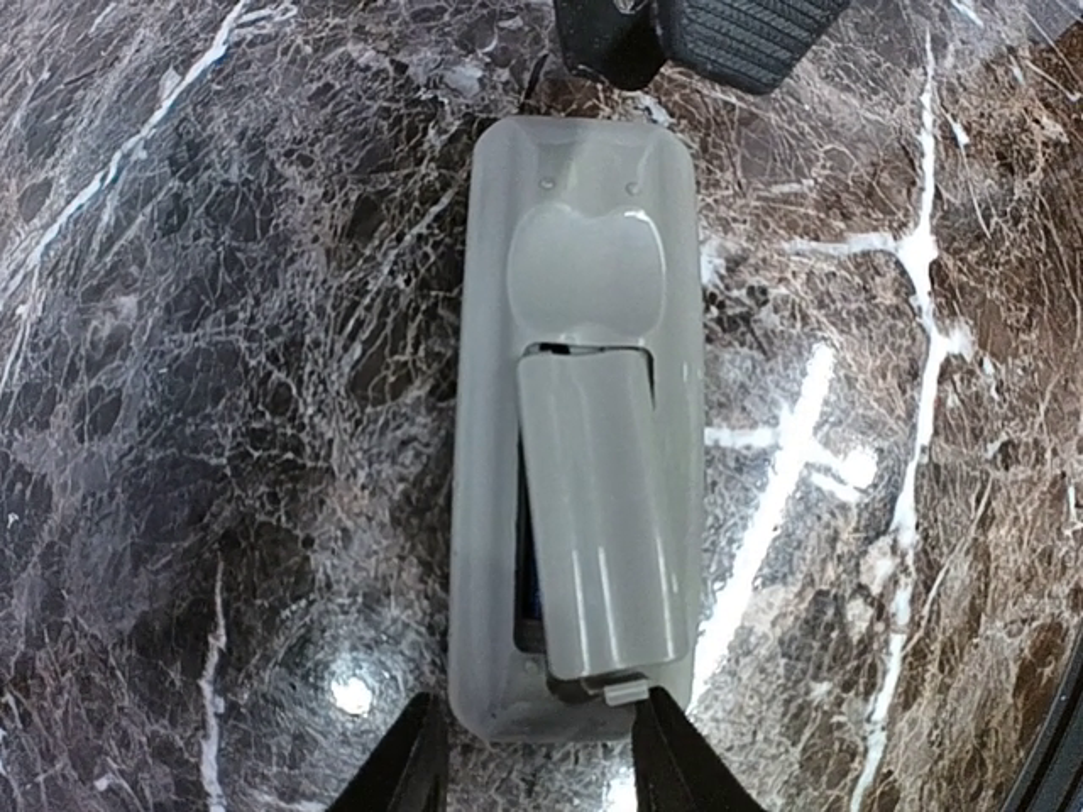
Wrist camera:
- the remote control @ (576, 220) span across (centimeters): 4.7
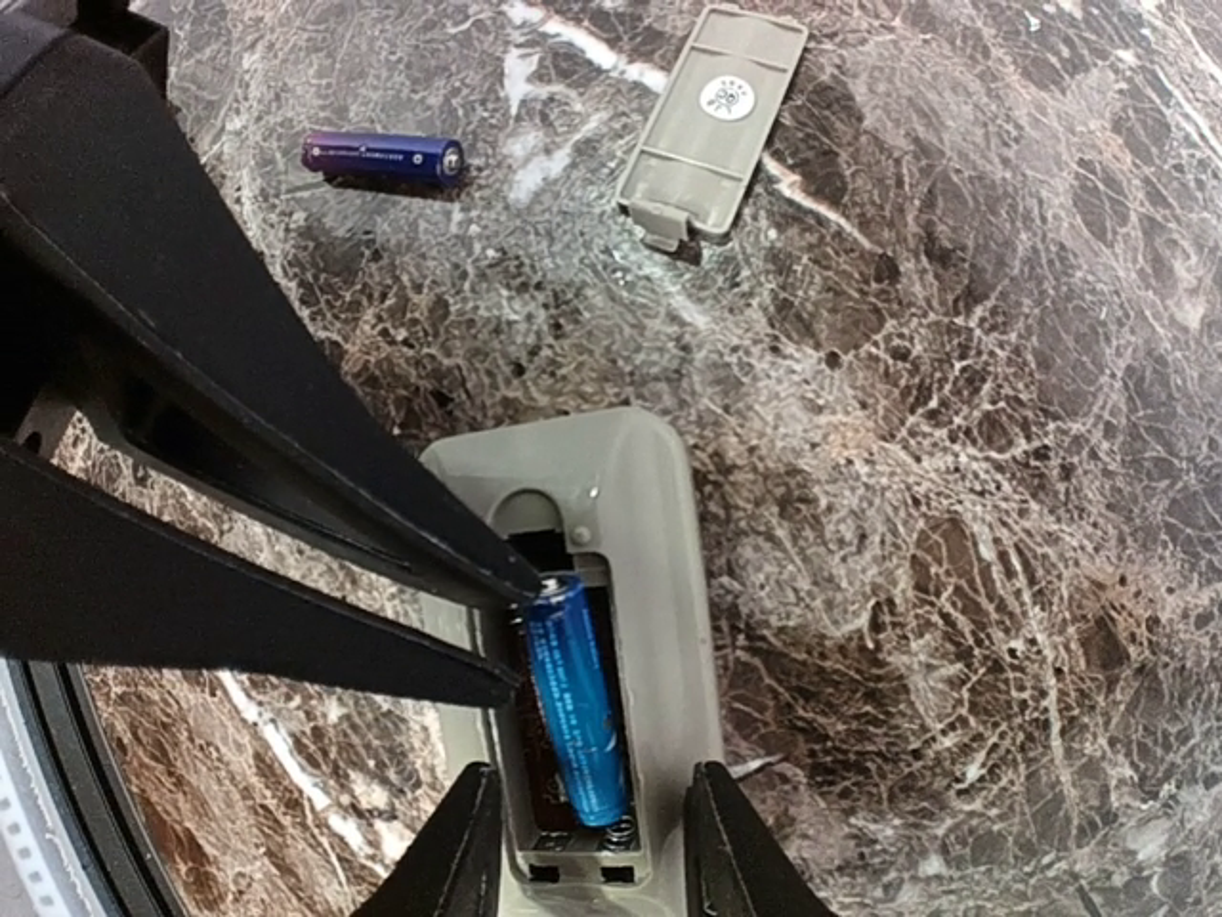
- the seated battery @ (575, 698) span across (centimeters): 1.1
